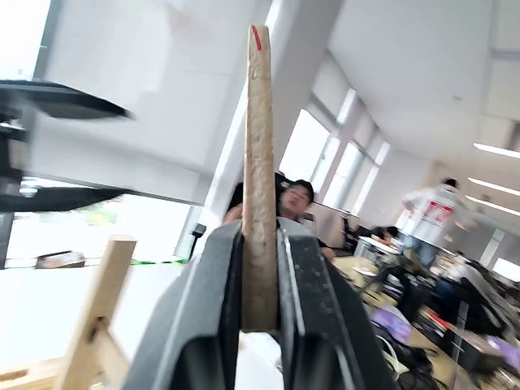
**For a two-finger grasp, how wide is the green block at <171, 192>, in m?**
green block not found

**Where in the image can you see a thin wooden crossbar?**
<261, 154>

